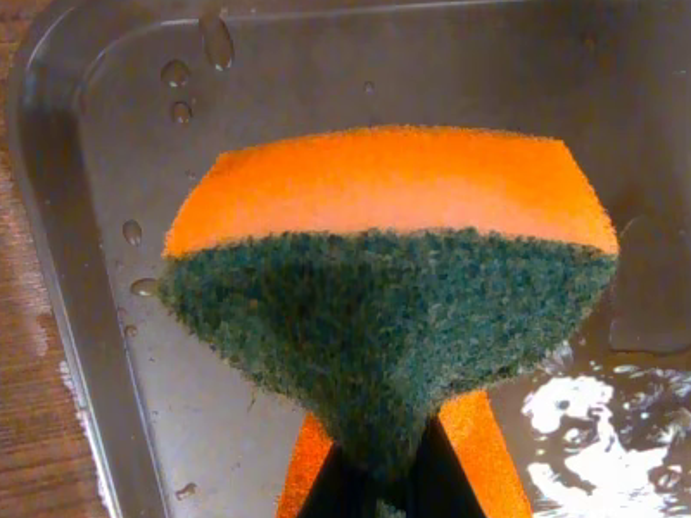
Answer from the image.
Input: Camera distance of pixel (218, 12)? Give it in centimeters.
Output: The depth is 17.6 centimeters.
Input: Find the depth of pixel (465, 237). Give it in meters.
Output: About 0.067 meters from the camera.
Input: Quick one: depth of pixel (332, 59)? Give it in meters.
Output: It's 0.181 meters away.
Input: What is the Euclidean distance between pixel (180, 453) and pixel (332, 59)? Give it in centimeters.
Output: ~15.9 centimeters
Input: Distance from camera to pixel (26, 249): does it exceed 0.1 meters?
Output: yes
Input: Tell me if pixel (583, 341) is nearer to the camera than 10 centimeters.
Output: no
